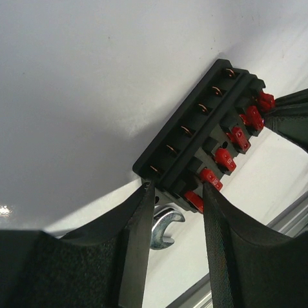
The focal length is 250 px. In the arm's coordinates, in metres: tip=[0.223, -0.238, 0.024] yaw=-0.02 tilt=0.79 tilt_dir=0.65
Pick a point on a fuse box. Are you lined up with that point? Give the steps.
Fuse box: pixel (197, 137)
Spot straight below the gripper: (168, 184)
Error right in the image ≈ 0.017 m
Error up in the image ≈ 0.027 m
Image right, in the arm's axes = (cos(yaw), sin(yaw)) = (cos(-0.02), sin(-0.02)) = (1.000, -0.020)
Image up, in the arm's axes = (-sin(yaw), cos(yaw)) = (0.020, 1.000)
Move = error right × image right + error up × image up = 0.017 × (1.000, -0.020) + 0.027 × (0.020, 1.000) = (0.018, 0.027) m
Target = tip + move = (0.223, -0.238) + (0.018, 0.027) = (0.241, -0.211) m
Distance to move = √(0.018² + 0.027²) = 0.032 m
Lined up (within 0.02 m)? 0.032 ≥ 0.02, so no
